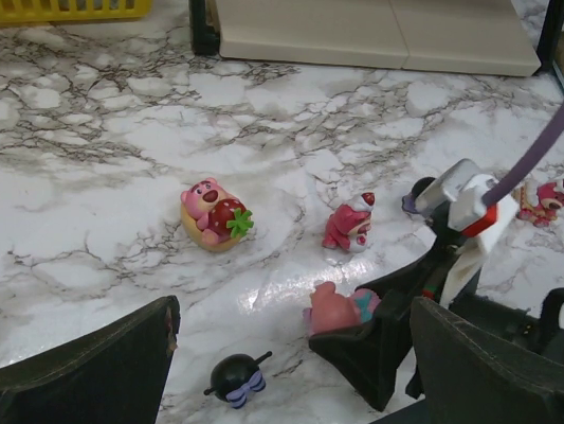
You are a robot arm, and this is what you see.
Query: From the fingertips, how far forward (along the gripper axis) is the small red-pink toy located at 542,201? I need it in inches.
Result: 11.0 inches.
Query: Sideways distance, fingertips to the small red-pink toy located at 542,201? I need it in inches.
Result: 11.1 inches to the right.
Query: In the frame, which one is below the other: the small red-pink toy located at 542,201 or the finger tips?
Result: The finger tips.
